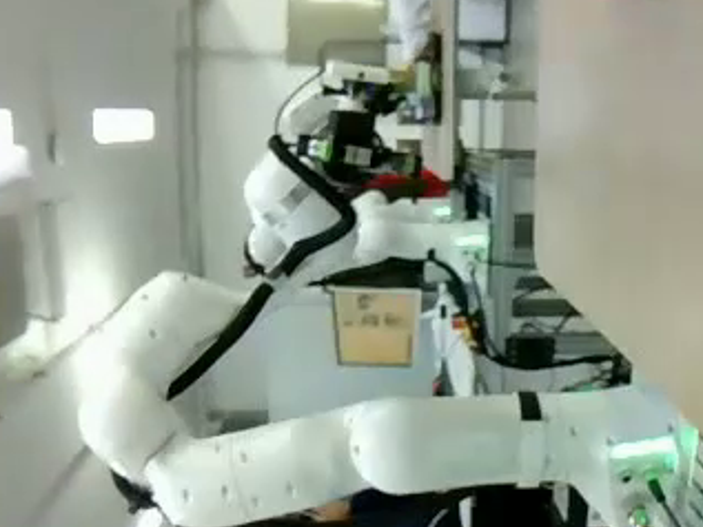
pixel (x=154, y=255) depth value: 5025mm
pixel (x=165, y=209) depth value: 5348mm
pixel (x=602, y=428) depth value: 889mm
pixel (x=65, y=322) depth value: 3604mm
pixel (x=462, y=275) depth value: 2389mm
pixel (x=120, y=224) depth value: 4424mm
